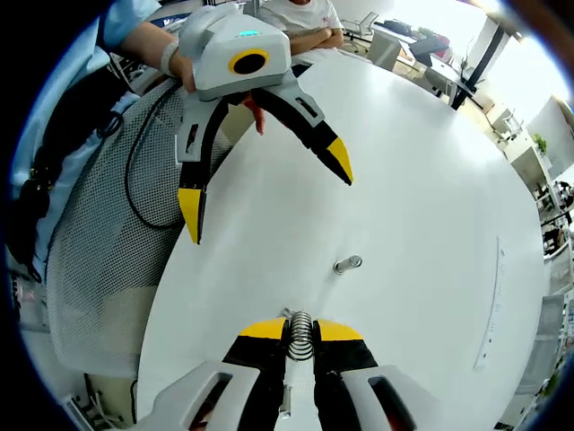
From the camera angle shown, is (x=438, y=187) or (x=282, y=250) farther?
(x=438, y=187)

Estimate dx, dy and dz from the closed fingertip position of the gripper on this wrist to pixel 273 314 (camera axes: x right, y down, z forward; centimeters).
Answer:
(-3.0, 3.7, 7.8)

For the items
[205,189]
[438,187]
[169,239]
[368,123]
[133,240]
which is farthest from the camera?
[368,123]

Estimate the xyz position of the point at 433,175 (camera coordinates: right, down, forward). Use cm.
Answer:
(25.5, -9.9, 27.4)

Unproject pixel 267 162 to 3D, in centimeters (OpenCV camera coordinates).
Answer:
(-4.0, -9.6, 26.2)

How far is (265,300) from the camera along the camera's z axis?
20.8cm

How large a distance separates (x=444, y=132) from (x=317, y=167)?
15.05 inches

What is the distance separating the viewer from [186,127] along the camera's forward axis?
12.4 cm

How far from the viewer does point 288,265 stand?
22.1 centimetres

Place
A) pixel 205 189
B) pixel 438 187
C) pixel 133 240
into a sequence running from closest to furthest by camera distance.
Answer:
pixel 205 189, pixel 133 240, pixel 438 187

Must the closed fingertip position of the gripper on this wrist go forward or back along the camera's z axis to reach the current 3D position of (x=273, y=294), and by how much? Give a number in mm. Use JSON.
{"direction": "forward", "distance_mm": 85}

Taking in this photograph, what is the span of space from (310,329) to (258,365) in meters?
0.053

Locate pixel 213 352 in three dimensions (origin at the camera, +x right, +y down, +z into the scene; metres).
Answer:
(-0.101, 0.153, 0.184)

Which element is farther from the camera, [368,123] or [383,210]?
[368,123]

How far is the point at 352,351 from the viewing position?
2.63 inches

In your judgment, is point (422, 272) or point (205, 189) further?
point (422, 272)

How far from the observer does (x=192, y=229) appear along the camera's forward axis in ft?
0.474

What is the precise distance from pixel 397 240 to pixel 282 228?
15.7 centimetres

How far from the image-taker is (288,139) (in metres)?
0.277

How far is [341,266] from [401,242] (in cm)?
10.6

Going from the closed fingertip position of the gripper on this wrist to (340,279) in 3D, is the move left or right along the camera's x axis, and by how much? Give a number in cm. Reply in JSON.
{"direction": "right", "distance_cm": 4.9}

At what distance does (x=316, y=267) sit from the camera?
22.2 cm

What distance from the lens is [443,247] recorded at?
23.5cm

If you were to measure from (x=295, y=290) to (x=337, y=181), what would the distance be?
15.6 centimetres

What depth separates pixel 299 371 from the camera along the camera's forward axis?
183 mm

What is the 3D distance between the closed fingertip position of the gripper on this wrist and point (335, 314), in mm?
99

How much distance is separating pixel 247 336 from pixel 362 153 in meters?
0.294
